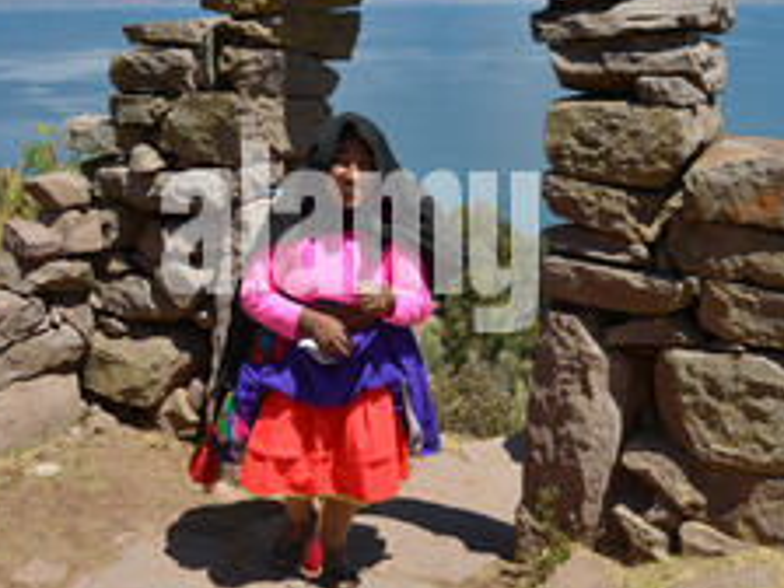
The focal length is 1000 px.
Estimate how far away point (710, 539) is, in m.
4.348
